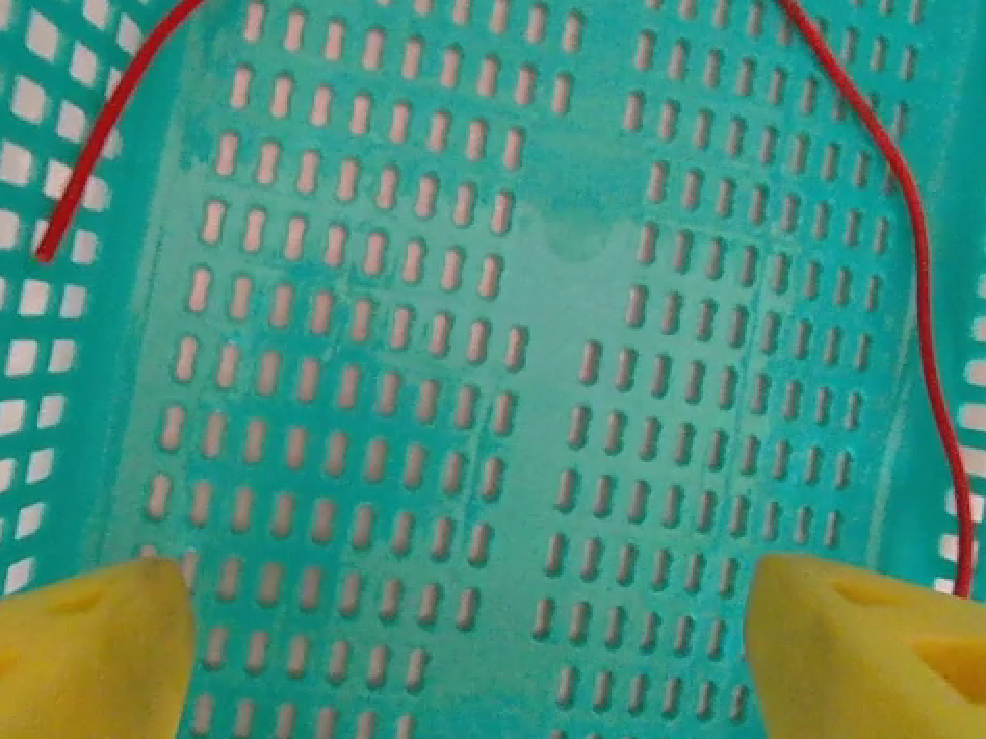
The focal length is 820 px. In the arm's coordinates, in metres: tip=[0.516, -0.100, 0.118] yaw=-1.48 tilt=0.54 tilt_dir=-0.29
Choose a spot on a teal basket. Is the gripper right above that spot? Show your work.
Teal basket: at (469, 315)
Going straight down, the gripper lands at: (378, 472)
Offset right in the picture: about 0.020 m
Offset up in the picture: about 0.035 m
Picture right, in the arm's axes = (cos(yaw), sin(yaw)) = (cos(-1.48), sin(-1.48)) = (0.091, -0.996)
Picture up, in the arm's axes = (-sin(yaw), cos(yaw)) = (0.996, 0.091)
Move = offset right * picture right + offset up * picture up = 0.020 * (0.091, -0.996) + 0.035 * (0.996, 0.091) = (0.037, -0.017) m
Target = tip + move = (0.516, -0.100) + (0.037, -0.017) = (0.553, -0.117) m
Distance to move = sqrt(0.037^2 + (-0.017)^2) = 0.041 m
Lined up (within 0.02 m)? 0.041 >= 0.02, so no
